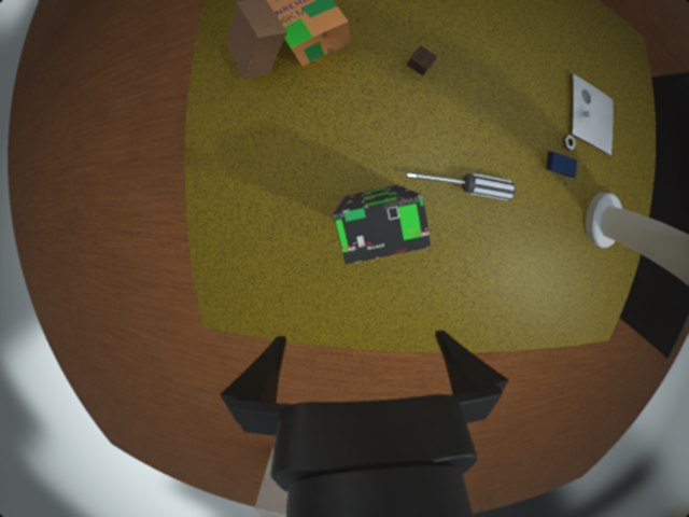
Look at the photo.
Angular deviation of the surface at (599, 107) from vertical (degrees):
90
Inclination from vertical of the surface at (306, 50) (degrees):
0
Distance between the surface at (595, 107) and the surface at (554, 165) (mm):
151
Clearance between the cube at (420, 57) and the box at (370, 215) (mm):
143
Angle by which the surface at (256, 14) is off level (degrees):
36
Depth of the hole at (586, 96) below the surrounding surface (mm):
8
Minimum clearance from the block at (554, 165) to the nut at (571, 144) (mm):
13
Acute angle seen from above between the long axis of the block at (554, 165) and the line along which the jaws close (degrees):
5
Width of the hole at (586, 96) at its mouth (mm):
24
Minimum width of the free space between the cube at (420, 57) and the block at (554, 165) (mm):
195
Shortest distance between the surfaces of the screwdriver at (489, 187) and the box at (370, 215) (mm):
13
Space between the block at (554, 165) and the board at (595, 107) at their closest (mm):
37
